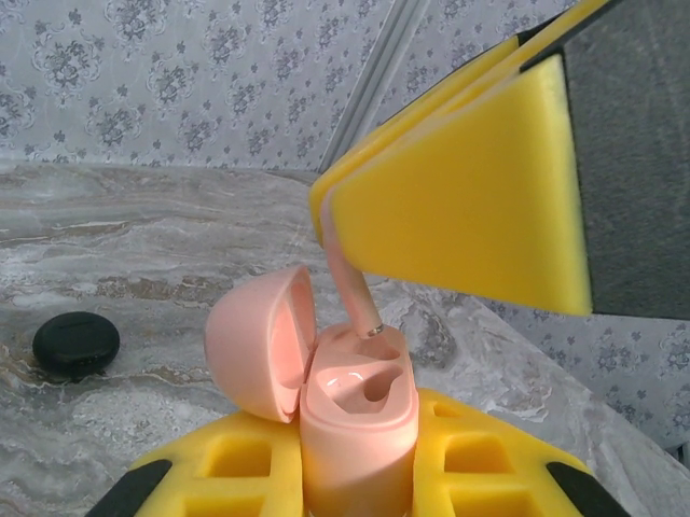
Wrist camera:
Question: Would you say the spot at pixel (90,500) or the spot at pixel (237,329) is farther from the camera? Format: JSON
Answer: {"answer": "spot at pixel (90,500)"}

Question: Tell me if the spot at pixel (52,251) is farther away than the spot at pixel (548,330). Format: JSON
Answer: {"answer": false}

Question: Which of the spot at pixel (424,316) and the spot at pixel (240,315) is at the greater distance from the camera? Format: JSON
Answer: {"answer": "spot at pixel (424,316)"}

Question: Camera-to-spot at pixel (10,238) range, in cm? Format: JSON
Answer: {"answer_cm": 34.3}

